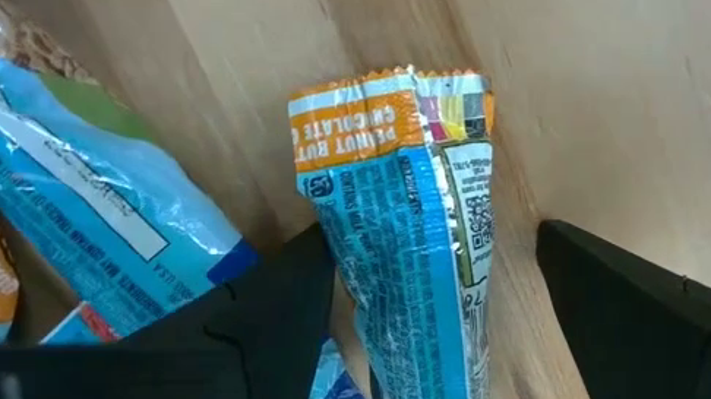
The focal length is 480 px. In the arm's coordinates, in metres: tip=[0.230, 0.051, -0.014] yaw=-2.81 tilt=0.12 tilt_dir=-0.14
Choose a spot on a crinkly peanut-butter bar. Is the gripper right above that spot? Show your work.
Crinkly peanut-butter bar: at (410, 225)
Where the gripper would land: (452, 243)
Gap right in the image ≈ -0.008 m
Gap up in the image ≈ 0.014 m
Image right, in the arm's axes = (cos(yaw), sin(yaw)) = (cos(-2.81), sin(-2.81)) = (-0.946, -0.326)
Image up, in the arm's axes = (-sin(yaw), cos(yaw)) = (0.326, -0.946)
Move = gap right × image right + gap up × image up = -0.008 × (-0.946, -0.326) + 0.014 × (0.326, -0.946) = (0.012, -0.011) m
Goal = tip + move = (0.230, 0.051) + (0.012, -0.011) = (0.242, 0.040) m
Length of the move = √(0.012² + (-0.011)²) = 0.016 m
Lined up (within 0.02 m)? 0.016 < 0.02, so yes
